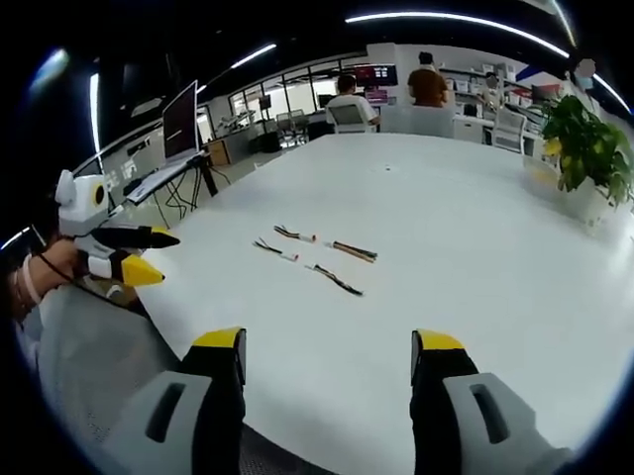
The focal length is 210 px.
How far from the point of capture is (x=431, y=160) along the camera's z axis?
58.0cm

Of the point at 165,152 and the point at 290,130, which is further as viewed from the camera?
the point at 290,130

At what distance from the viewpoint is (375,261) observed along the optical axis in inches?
11.01

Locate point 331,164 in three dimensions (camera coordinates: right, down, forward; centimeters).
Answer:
(2.5, -24.9, 64.3)

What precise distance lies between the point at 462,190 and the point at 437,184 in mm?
64

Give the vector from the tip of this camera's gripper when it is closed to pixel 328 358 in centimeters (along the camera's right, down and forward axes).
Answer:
(-0.7, 6.0, 5.7)

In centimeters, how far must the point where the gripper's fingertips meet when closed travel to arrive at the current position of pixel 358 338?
8.5

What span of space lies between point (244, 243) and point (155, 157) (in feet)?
19.379

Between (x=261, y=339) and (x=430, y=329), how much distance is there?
0.185 metres

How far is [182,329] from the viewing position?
227 millimetres

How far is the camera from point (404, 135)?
937mm

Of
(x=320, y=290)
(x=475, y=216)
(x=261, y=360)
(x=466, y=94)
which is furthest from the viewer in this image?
(x=466, y=94)

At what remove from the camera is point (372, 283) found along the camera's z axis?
251 mm

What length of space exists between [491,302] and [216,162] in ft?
18.459

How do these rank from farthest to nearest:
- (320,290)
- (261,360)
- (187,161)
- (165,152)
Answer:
(165,152) > (187,161) > (320,290) > (261,360)

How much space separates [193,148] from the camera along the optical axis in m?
0.506

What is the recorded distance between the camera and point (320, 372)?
0.568ft

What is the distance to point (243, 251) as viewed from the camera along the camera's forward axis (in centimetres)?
34.8

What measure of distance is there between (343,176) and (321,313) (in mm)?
413

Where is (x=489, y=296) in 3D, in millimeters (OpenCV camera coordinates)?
(206, 68, 192)

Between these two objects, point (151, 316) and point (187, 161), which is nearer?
point (151, 316)

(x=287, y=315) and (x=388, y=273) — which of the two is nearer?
(x=287, y=315)

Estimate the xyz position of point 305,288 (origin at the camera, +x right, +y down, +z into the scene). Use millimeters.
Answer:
(-23, 60, 262)

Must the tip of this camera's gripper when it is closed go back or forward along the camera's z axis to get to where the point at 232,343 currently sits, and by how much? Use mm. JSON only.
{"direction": "back", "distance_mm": 42}

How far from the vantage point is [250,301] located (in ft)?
0.845

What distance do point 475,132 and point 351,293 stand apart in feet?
10.269

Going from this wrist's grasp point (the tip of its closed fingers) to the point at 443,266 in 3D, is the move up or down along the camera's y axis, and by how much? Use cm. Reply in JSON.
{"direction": "up", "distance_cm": 2.2}
